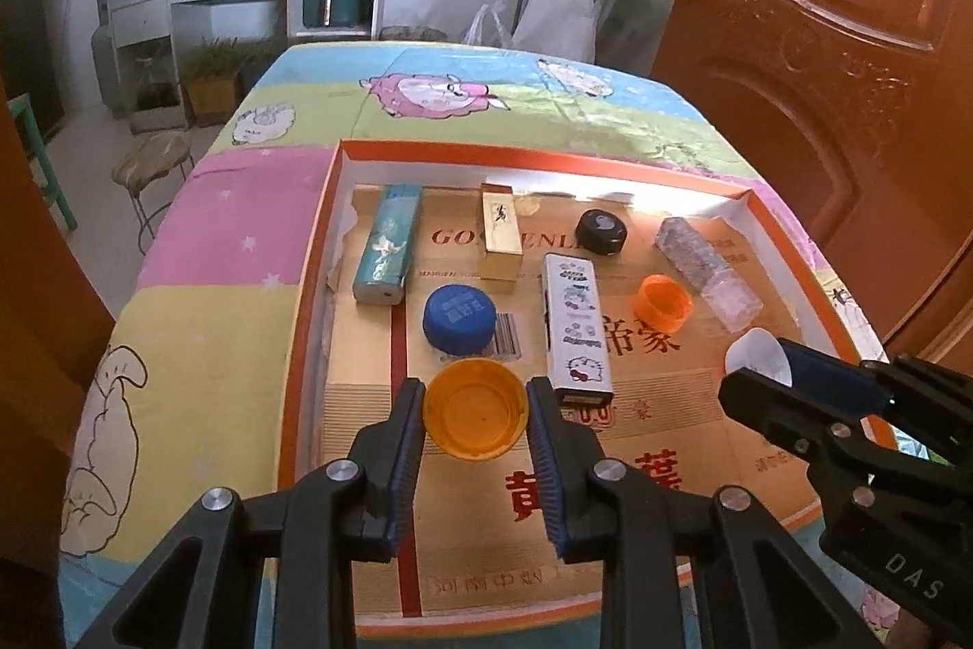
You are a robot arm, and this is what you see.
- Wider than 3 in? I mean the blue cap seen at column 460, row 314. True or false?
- False
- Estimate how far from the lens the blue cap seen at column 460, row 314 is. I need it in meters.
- About 0.167 m
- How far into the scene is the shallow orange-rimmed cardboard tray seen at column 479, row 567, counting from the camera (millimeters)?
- About 120 mm
